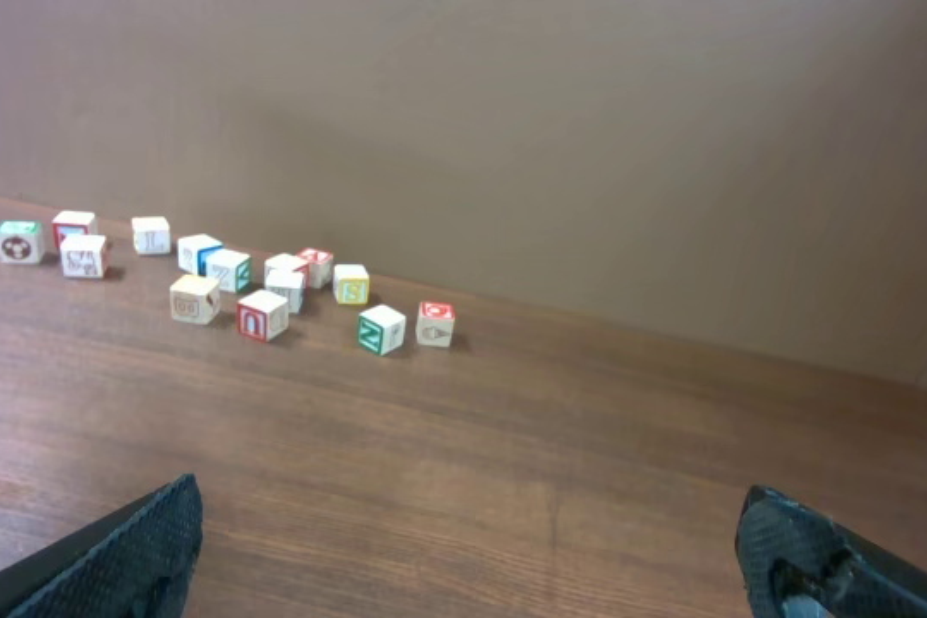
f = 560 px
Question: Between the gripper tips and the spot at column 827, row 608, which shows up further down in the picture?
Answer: The spot at column 827, row 608 is further down in the picture.

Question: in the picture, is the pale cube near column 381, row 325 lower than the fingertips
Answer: No.

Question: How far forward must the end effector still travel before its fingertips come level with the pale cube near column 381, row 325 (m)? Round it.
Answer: Roughly 0.35 meters.

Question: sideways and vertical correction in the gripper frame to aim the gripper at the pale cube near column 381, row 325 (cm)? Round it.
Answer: Move the gripper 8 centimeters left and 14 centimeters down.

